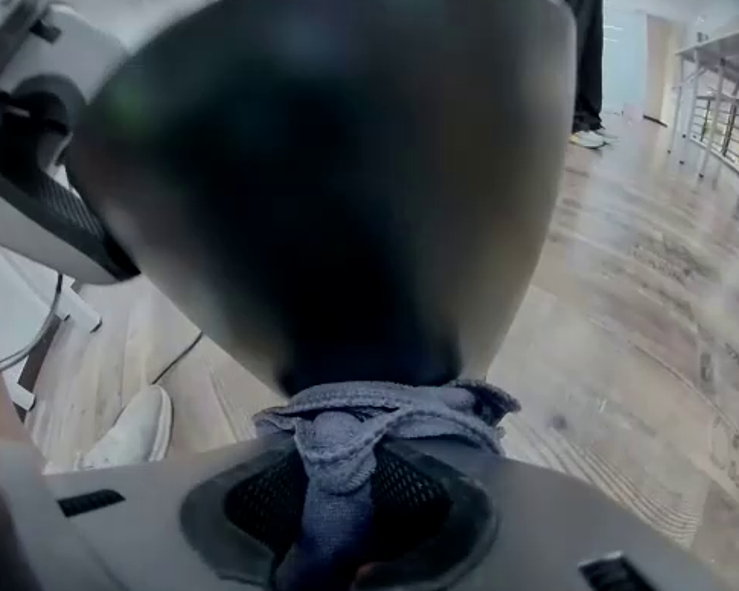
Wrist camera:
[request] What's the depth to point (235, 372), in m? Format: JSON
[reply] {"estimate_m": 0.268}
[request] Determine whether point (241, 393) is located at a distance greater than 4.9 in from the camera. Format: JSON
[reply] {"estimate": true}
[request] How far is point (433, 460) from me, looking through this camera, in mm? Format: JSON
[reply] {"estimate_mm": 64}
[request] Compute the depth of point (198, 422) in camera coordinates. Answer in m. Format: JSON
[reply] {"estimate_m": 0.220}
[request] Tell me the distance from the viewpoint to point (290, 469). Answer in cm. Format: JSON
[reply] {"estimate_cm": 7.0}
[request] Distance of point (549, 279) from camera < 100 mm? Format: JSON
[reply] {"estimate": false}
